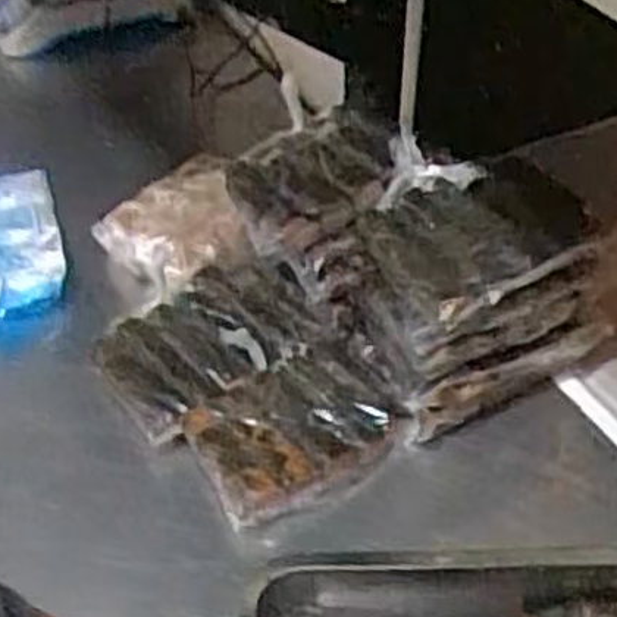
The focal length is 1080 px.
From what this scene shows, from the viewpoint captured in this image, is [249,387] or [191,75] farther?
[191,75]

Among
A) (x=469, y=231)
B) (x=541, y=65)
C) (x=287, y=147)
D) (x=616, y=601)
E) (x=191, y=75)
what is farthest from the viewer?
(x=191, y=75)

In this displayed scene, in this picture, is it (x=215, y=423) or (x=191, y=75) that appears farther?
(x=191, y=75)

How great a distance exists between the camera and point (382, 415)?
77.8cm

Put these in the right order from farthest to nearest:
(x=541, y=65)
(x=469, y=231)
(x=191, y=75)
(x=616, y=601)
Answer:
(x=191, y=75) → (x=541, y=65) → (x=469, y=231) → (x=616, y=601)

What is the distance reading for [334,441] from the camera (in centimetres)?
76.4

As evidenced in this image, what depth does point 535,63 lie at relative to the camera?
0.94 meters

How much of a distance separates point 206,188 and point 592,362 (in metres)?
0.35

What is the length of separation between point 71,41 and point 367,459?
2.419 ft

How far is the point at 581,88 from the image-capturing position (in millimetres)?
997

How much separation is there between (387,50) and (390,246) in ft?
0.96

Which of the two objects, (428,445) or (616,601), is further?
(428,445)

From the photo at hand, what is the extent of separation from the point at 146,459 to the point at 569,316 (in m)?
0.32

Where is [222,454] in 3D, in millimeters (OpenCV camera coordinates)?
(-60, 102, 746)

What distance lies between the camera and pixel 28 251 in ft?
2.98

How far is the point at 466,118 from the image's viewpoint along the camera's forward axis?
105.7 cm

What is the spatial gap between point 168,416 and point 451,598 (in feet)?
0.80

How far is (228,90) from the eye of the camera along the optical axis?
1.19m

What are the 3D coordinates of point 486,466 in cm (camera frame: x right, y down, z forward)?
(12.8, 11.4, 78.5)

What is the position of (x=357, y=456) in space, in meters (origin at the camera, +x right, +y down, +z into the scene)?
(0.035, 0.104, 0.762)

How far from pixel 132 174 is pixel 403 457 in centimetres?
61.0

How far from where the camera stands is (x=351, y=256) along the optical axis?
2.578 ft

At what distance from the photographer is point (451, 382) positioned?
76.0 centimetres
